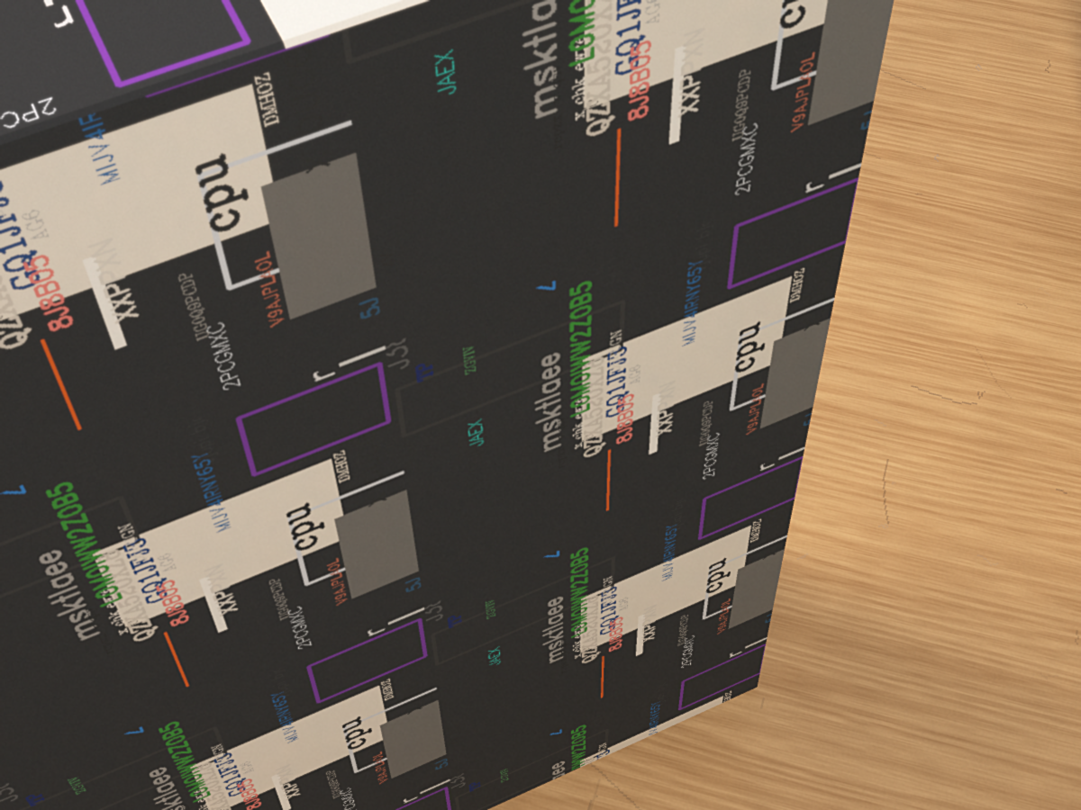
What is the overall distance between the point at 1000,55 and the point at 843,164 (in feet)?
1.171

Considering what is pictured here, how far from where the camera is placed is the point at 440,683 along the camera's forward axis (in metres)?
0.416

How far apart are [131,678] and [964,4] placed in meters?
0.445

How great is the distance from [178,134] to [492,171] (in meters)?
0.055

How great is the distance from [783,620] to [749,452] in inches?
5.57

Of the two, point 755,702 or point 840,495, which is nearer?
point 755,702

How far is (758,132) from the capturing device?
304mm

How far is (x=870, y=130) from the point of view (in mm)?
631

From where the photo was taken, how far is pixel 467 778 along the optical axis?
46.8 centimetres

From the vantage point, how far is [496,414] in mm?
336

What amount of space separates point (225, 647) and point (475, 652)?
0.236ft

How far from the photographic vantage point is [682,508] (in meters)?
0.401

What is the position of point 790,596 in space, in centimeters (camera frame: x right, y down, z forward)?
(7.4, 5.7, 52.8)

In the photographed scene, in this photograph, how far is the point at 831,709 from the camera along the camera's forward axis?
1.663 feet

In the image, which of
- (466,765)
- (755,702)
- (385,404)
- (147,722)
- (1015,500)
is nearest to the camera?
(385,404)

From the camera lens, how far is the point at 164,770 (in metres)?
0.388

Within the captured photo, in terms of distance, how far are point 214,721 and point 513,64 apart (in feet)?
0.588

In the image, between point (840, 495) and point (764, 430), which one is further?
point (840, 495)

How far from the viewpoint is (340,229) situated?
0.275 m

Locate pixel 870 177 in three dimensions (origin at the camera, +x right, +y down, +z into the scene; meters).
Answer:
(0.115, -0.079, 0.619)

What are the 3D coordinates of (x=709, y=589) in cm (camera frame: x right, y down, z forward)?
(4.2, 4.6, 44.3)

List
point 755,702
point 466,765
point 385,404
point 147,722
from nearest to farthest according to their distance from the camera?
point 385,404, point 147,722, point 466,765, point 755,702
